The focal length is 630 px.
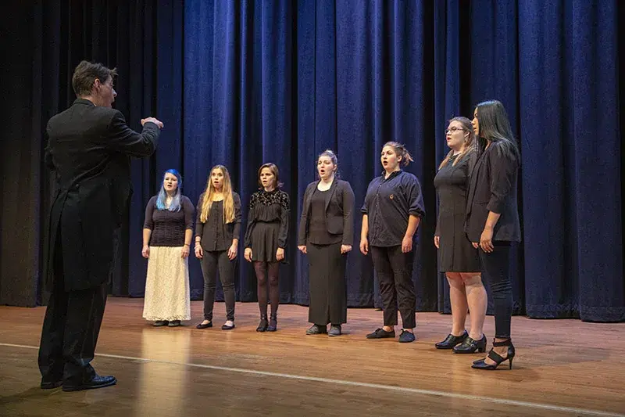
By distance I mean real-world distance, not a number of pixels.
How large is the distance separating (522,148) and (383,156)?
1.85m

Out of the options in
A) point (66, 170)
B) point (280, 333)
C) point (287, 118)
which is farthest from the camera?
point (287, 118)

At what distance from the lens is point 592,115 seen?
5.45 m

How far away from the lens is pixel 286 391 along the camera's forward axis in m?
2.80

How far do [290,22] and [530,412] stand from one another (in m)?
5.65

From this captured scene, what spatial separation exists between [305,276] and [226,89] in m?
2.40

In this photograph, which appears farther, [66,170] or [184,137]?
[184,137]

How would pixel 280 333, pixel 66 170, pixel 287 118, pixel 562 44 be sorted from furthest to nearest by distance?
pixel 287 118, pixel 562 44, pixel 280 333, pixel 66 170

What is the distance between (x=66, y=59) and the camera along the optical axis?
7.73 metres

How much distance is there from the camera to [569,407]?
252 cm

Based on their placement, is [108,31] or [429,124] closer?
[429,124]

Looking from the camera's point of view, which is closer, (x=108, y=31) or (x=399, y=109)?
(x=399, y=109)

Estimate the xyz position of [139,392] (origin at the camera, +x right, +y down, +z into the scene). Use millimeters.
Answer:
(-763, 810, 2781)

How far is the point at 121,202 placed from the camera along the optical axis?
2.84m

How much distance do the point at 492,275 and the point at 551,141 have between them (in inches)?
112

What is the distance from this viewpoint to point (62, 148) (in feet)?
9.16

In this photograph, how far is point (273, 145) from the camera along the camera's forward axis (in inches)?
282

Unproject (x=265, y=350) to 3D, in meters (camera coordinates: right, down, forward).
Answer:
(-0.29, 0.89, 3.93)

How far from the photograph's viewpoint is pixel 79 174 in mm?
2760

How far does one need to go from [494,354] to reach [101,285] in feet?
6.44

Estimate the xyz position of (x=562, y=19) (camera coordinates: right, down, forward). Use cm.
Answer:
(227, -171, 573)

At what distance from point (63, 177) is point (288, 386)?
1380mm

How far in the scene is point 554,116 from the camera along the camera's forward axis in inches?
223
